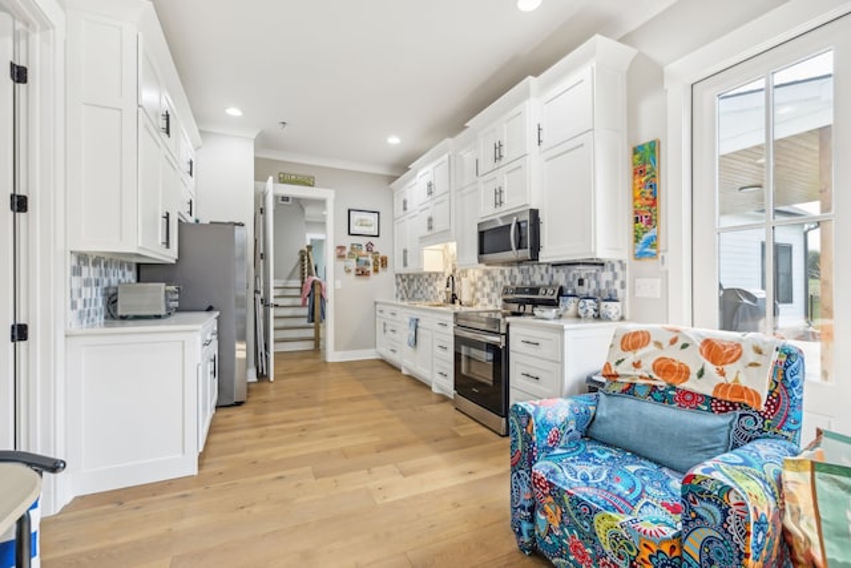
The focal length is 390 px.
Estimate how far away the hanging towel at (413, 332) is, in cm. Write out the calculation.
Edge pixels: (414, 317), (411, 347)
Real span ≈ 34.1 cm
Span in the image = √((414 - 411)² + (347 - 317)²) = 30 px
Distance = focal length · real span / span in the image = 390 · 34.1 / 30 = 443.3 cm
